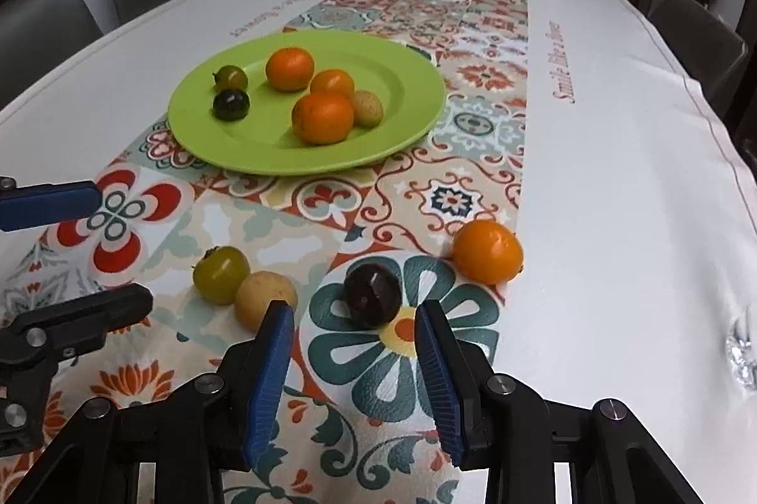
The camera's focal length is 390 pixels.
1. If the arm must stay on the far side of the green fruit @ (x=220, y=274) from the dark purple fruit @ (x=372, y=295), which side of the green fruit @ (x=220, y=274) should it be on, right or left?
left
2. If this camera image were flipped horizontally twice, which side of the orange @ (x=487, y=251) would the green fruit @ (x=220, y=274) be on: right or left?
left
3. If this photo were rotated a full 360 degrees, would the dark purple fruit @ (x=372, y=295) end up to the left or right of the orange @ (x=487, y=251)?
left
